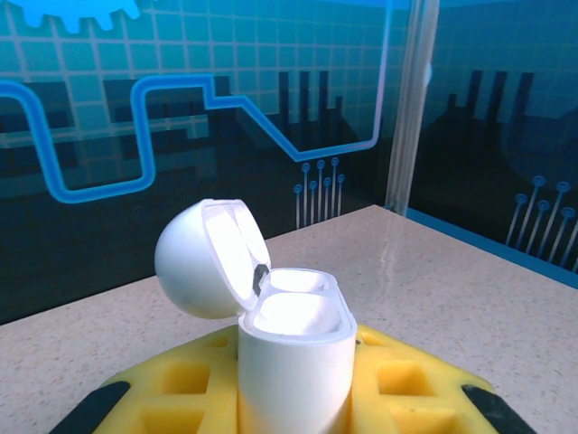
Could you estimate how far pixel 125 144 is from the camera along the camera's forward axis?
18.65 inches

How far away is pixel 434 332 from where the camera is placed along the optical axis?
0.446m

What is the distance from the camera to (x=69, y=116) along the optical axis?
42.6 centimetres

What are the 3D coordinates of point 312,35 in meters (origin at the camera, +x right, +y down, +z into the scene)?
(0.038, -0.301, 0.583)

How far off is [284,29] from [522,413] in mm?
582

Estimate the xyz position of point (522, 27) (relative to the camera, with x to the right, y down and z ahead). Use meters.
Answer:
(0.380, -0.307, 0.566)

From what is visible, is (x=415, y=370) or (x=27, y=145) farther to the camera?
(x=27, y=145)

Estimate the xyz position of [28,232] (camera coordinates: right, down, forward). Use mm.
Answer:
(-331, 21, 441)

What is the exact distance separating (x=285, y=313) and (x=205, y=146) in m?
0.506

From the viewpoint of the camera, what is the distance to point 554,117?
21.93 inches

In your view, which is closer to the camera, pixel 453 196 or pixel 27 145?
pixel 27 145

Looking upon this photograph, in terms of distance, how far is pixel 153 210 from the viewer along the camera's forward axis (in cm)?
52.7

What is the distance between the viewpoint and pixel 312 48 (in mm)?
592

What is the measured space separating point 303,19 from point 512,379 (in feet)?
1.880

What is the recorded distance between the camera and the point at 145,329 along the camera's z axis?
1.469ft

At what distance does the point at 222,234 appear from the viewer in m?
0.063

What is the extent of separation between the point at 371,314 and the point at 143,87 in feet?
1.417

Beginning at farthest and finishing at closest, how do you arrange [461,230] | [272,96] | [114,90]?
[461,230] → [272,96] → [114,90]

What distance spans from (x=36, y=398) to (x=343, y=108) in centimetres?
62.2

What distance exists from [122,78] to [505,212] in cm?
67.6

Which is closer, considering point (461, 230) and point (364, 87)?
point (364, 87)

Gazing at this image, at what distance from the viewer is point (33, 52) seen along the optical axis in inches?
15.31

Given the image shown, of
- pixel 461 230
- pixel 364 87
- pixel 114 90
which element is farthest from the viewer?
pixel 461 230
